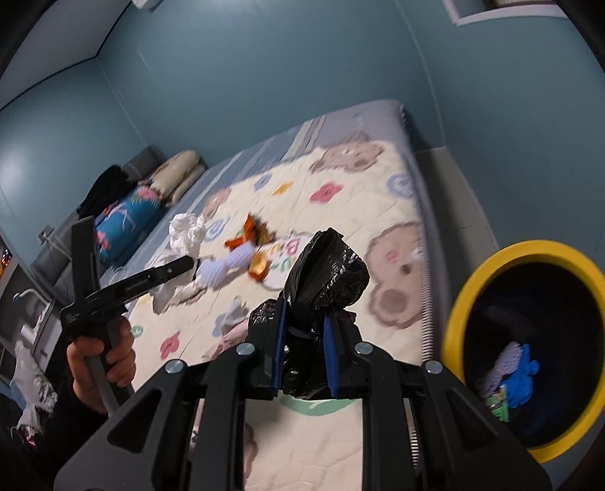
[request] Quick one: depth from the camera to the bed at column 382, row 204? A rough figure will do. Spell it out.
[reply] Forty-four centimetres
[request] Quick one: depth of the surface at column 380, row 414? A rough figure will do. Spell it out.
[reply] Five centimetres
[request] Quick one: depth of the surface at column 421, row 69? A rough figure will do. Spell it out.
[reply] One hundred five centimetres
